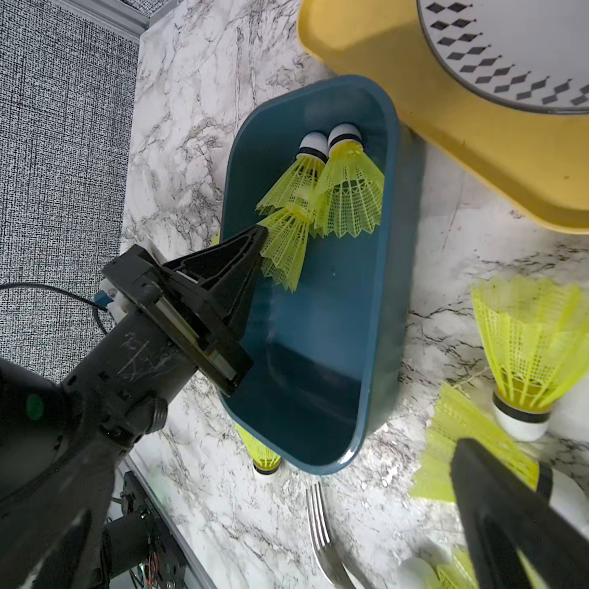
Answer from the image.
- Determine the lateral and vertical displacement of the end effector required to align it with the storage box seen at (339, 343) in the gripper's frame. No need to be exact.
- The sideways and vertical offset from the gripper's axis to the storage box seen at (339, 343) is 5 centimetres right and 10 centimetres down.
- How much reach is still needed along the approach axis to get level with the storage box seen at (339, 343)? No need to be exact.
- Close to 18 centimetres.
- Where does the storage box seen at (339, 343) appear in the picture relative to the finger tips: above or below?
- The storage box seen at (339, 343) appears above the finger tips in the picture.
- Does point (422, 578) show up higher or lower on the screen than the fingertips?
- In the picture, point (422, 578) appears lower than the fingertips.
